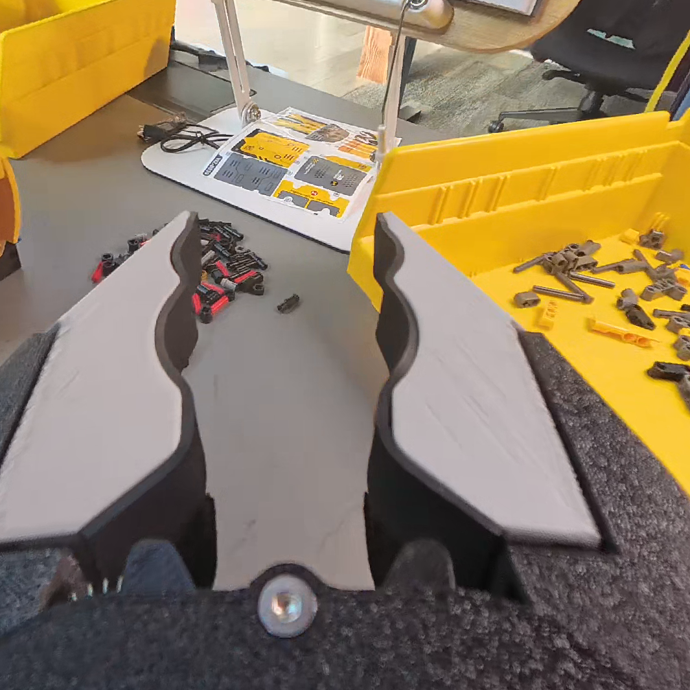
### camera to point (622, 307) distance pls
0.361m

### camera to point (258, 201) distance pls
0.389m

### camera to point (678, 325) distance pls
0.353m

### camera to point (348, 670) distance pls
0.052m

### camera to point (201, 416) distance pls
0.258m

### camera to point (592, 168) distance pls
0.367m

